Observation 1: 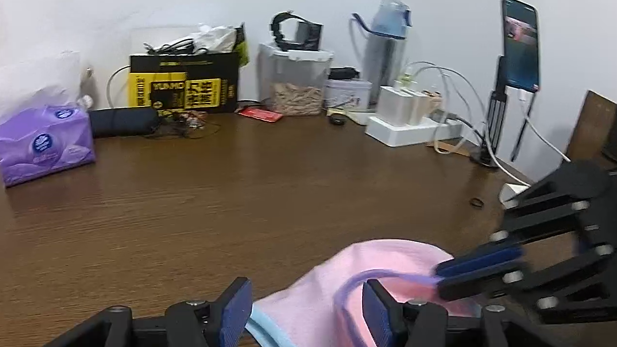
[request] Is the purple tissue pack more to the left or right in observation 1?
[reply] left
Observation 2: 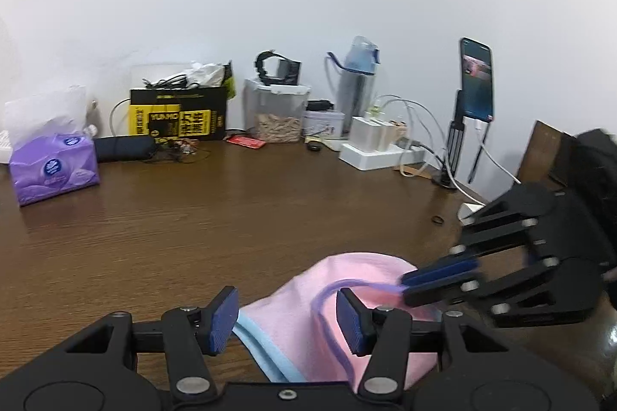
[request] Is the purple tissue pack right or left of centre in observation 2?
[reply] left
